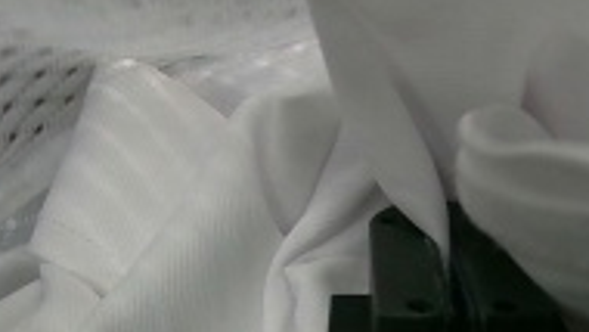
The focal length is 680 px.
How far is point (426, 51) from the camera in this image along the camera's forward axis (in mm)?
109

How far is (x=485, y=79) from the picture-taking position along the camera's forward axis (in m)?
0.11

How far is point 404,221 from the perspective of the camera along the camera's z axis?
0.10 metres

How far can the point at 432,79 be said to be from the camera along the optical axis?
0.358 ft

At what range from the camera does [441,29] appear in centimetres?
10.8

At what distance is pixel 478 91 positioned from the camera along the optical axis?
109 mm

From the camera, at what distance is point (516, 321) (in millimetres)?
71
